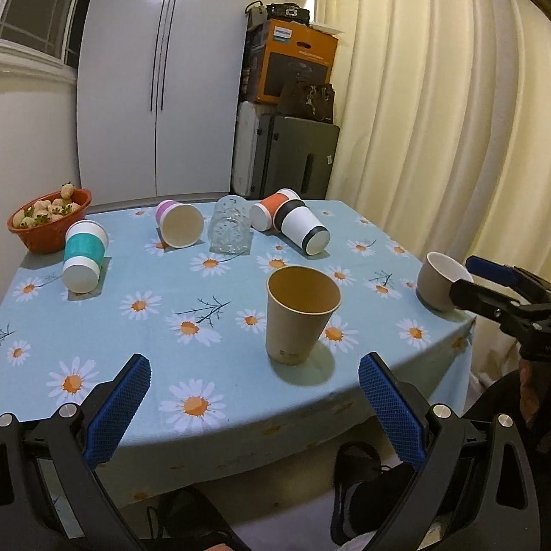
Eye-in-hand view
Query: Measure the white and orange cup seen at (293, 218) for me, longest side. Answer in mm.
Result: 110 millimeters
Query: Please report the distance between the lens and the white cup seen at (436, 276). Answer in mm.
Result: 339 millimeters
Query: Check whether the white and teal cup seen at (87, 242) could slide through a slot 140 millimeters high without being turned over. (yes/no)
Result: Yes
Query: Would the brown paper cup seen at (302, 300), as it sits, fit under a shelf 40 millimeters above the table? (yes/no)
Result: No
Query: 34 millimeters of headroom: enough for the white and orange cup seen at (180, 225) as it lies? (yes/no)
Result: No
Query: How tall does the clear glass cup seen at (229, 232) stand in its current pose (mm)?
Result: 67 millimeters
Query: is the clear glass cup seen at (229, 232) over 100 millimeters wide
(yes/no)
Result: No
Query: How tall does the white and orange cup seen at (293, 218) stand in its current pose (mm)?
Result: 68 millimeters
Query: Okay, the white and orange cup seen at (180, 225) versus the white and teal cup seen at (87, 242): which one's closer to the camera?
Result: The white and teal cup
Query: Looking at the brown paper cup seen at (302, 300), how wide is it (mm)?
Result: 56 millimeters
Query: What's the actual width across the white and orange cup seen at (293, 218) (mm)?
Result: 61 millimeters
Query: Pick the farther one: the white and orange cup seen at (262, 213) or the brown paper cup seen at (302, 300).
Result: The white and orange cup
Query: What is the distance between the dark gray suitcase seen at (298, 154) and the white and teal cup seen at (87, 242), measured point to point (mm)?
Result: 1153 millimeters
